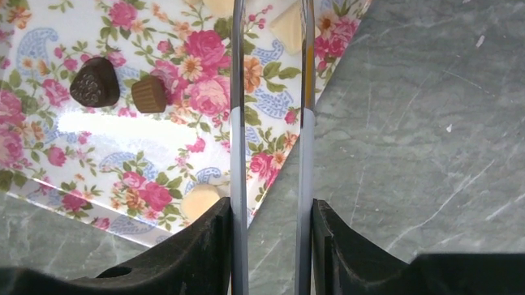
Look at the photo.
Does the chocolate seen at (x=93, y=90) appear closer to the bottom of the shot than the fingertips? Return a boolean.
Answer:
False
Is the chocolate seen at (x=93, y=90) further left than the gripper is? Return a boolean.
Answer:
True
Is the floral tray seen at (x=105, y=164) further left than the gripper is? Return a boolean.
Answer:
True
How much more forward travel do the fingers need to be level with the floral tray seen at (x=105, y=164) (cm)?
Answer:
About 9.1cm
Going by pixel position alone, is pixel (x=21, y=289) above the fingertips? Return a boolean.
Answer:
False
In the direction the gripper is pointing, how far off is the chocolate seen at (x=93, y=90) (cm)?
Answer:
About 10.5cm
